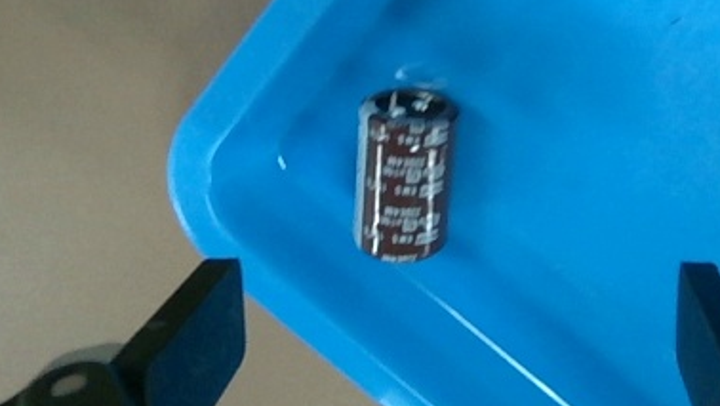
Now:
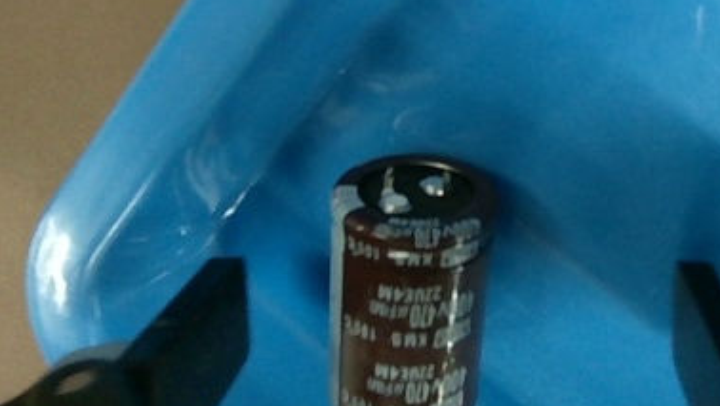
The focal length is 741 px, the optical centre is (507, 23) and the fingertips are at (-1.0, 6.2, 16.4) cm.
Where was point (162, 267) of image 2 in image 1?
[248, 162]
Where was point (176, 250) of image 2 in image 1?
[256, 151]
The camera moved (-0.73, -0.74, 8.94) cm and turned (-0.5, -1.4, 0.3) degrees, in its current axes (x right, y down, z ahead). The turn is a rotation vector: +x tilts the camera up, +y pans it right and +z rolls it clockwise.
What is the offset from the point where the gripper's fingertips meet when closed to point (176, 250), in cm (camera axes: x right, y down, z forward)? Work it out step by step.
In image 1: (256, 151)
Lens distortion: small
Without the rotation = (256, 151) rotated by (0.5, 1.4, -0.3) degrees = (277, 145)
Disparity in y = 145 - 250 = -105 px
Pixels from centre = 145 - 23 = 122 px
Depth = (focal length * move down - pixels from centre * move ahead) / disparity = (741 * (-0.74) - 122 * 8.94) / (-105) = (-548.34 - 1090.68) / (-105) = -1639.02 / (-105) = 15.6 cm
Right of the camera = (x - centre x) * depth / focal length = (176 - 507) * 15.6 / 741 = -7.0 cm
Down from the camera = (y - centre y) * depth / focal length = (250 - 23) * 15.6 / 741 = 4.8 cm
Offset = (right, down, depth) - fingertips = (-7.0, 4.8, 15.6) - (-1.0, 6.2, 16.4) = (-6.0, -1.4, -0.8) cm
Would the fingertips close on that exact spot? no
